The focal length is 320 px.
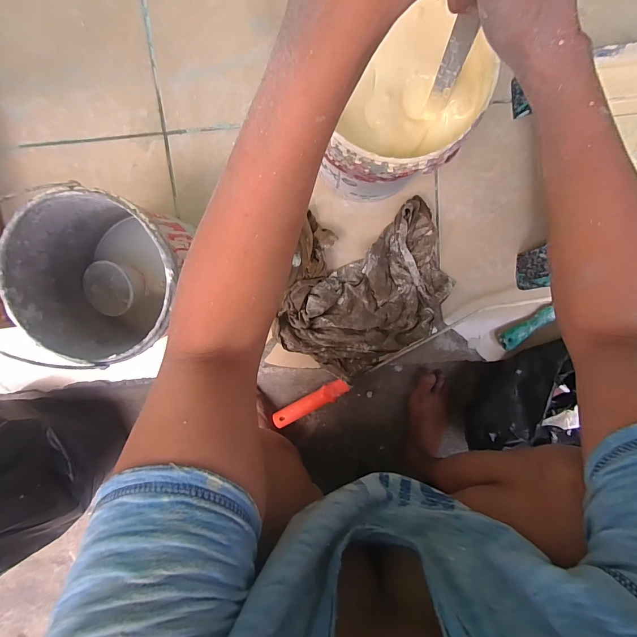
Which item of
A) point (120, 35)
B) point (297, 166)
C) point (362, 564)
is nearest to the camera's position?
point (297, 166)

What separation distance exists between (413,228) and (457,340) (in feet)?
0.659

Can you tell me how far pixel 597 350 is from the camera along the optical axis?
25.1 centimetres

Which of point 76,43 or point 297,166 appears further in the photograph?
point 76,43

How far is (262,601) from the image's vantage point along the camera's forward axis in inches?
6.49

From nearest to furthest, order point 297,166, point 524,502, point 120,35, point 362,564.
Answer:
point 297,166, point 524,502, point 362,564, point 120,35

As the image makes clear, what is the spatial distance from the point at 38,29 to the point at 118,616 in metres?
0.702

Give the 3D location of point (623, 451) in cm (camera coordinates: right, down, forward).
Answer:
(19.3, 8.4, 20.1)

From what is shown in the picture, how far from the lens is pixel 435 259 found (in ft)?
1.649

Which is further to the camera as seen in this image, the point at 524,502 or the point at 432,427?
the point at 432,427

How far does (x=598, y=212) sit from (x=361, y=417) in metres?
0.486

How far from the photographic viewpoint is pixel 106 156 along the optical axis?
1.573 ft

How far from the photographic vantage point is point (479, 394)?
537 millimetres

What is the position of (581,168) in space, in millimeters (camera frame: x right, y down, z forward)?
(173, -98, 208)

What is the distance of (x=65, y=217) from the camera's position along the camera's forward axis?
14.48 inches

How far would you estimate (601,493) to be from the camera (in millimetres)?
198

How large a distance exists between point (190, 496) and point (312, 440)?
0.479 m

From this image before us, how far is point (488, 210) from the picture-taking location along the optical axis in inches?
19.50

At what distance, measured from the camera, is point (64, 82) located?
1.506 feet

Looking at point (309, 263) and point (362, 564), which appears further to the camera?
point (309, 263)

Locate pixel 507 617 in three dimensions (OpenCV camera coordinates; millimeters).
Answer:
(111, 176, 186)

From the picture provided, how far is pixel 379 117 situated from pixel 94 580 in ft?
1.349

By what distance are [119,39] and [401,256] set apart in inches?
20.17
